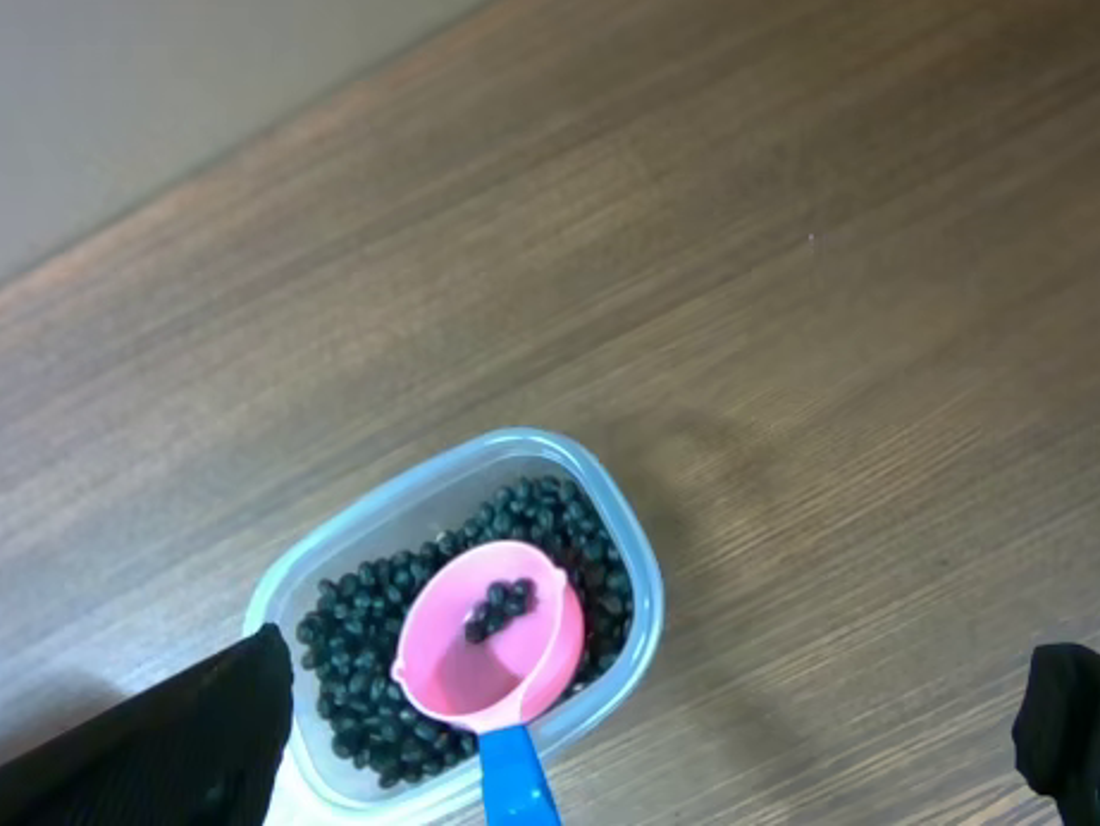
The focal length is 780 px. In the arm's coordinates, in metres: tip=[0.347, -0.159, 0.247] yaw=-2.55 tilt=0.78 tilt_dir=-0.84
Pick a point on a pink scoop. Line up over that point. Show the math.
Pink scoop: at (454, 681)
Spot straight below the gripper: (751, 674)
Error right in the image ≈ -0.120 m
Error up in the image ≈ -0.003 m
Image right, in the arm's axes = (cos(yaw), sin(yaw)) = (cos(-2.55), sin(-2.55)) = (-0.830, -0.558)
Image up, in the arm's axes = (-sin(yaw), cos(yaw)) = (0.558, -0.830)
Move = error right × image right + error up × image up = -0.120 × (-0.830, -0.558) + (-0.003) × (0.558, -0.830) = (0.098, 0.069) m
Target = tip + move = (0.347, -0.159) + (0.098, 0.069) = (0.445, -0.090) m
Length of the move = √(0.098² + 0.069²) = 0.120 m
Lined up to begin with (within 0.02 m)? 0.120 ≥ 0.02, so no
